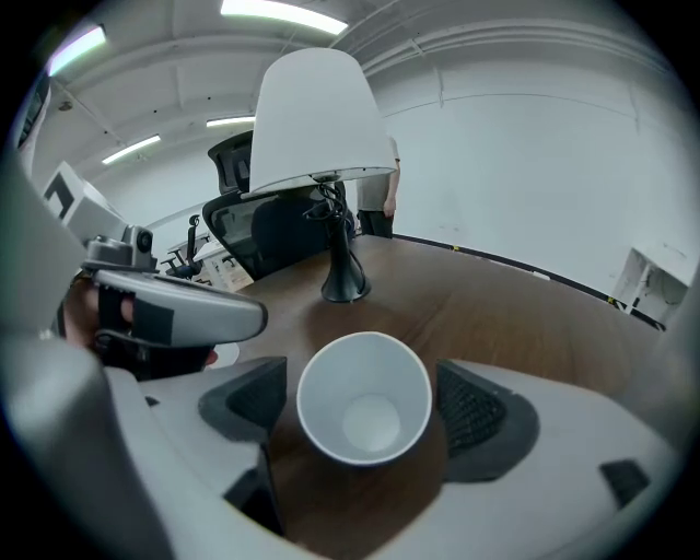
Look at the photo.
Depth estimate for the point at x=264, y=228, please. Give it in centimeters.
The camera is 53.0 centimeters from the point at x=264, y=228.

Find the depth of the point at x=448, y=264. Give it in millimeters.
About 362 millimeters.

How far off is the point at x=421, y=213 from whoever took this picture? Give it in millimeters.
Its depth is about 2354 millimeters.

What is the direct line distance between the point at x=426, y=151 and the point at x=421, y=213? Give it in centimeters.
Around 91.5 centimeters.

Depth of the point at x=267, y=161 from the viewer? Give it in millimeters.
It's 139 millimeters away.

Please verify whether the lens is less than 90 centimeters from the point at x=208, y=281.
No

